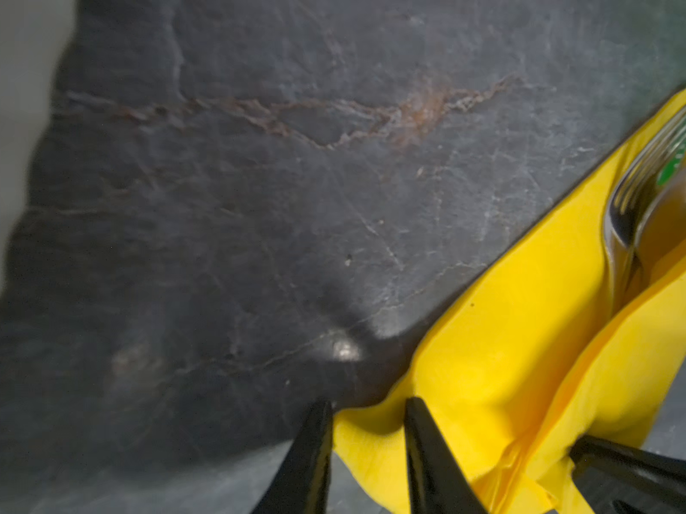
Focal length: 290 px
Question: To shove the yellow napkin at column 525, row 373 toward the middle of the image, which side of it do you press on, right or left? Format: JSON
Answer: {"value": "right"}

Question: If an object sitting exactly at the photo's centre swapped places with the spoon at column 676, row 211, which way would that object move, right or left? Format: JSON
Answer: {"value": "right"}

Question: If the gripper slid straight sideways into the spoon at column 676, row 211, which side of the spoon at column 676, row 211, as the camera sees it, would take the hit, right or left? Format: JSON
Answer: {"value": "left"}

